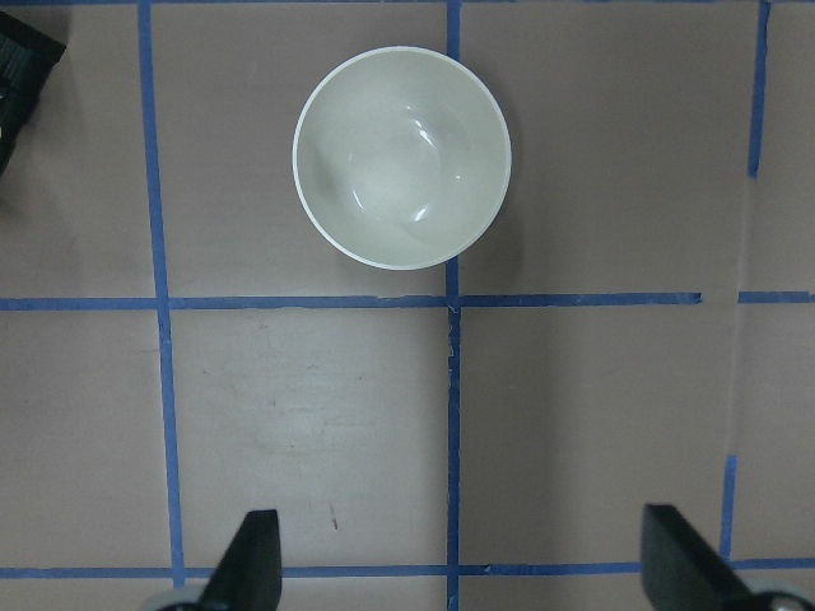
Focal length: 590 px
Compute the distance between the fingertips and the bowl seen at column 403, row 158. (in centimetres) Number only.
36.3
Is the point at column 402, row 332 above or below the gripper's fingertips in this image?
above
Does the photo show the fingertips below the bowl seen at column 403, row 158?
yes
